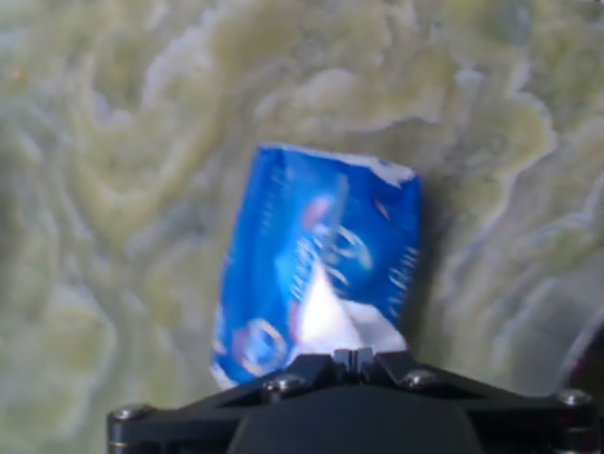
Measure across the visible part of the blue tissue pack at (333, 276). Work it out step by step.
Real size ~ 10.8 cm
Endpoints: (226, 260), (408, 288)
Size in the image = sqrt((408 - 226)**2 + (288 - 260)**2) = 184 px
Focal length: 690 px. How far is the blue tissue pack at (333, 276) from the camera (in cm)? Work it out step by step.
Depth = focal length * real size / size in the image = 690 * 10.8 / 184 = 40.5 cm
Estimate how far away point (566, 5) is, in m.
0.438
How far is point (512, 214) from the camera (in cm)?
43.9
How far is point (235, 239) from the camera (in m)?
0.396
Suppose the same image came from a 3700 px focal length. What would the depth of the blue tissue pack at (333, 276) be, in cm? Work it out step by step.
Depth = focal length * real size / size in the image = 3700 * 10.8 / 184 = 217.2 cm
